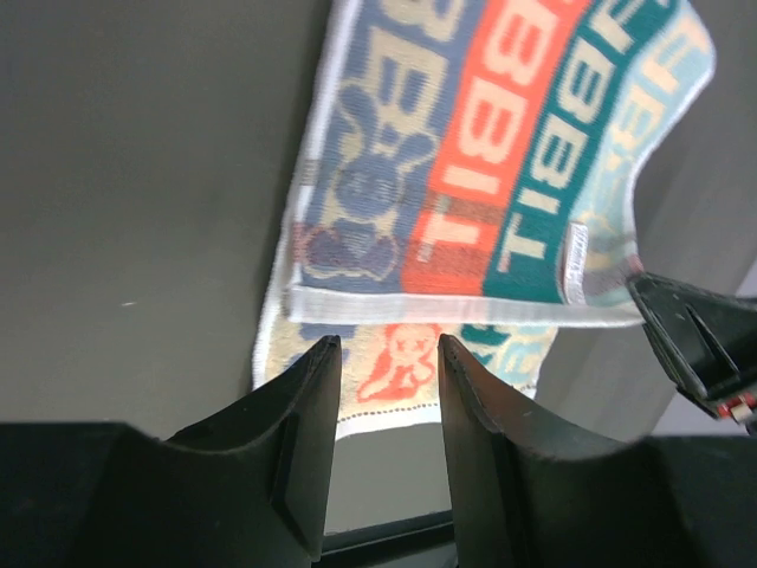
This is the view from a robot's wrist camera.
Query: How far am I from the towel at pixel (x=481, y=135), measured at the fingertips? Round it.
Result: Around 13 cm.
